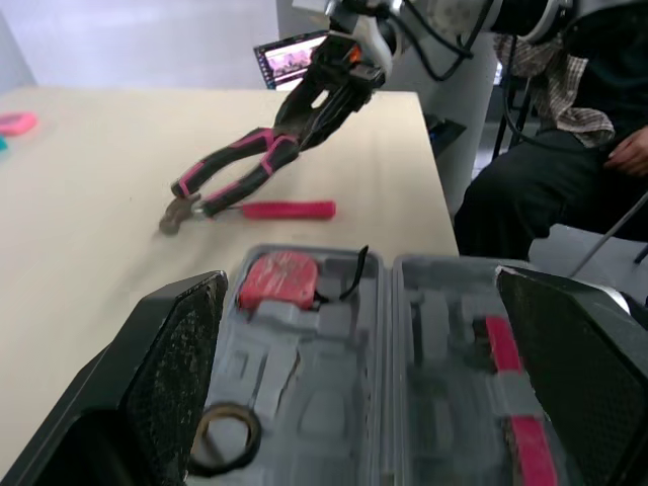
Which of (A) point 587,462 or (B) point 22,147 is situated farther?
(B) point 22,147

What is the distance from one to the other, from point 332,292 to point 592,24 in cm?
30.6

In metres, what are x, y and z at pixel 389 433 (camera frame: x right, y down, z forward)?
(0.034, 0.105, 0.221)

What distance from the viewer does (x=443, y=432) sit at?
0.231m

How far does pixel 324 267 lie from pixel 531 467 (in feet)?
0.642

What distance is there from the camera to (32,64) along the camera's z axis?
861mm

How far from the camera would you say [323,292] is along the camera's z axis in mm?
320

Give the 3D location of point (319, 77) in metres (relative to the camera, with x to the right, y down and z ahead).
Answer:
(-0.008, -0.142, 0.338)

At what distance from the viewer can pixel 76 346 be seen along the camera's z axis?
0.956 feet

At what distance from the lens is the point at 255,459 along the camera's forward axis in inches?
8.62

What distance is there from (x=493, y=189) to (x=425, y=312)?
2.061ft

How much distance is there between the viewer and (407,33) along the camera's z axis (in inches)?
12.83

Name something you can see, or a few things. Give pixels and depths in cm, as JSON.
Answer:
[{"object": "monitor", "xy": [289, 60], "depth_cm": 96.0}]

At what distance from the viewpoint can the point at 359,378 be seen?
256mm

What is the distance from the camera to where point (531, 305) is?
0.292 feet

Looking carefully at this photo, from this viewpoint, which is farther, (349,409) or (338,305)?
(338,305)

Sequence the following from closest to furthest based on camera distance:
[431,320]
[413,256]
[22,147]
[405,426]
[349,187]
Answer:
1. [405,426]
2. [431,320]
3. [413,256]
4. [349,187]
5. [22,147]

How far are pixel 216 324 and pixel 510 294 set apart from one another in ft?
0.237
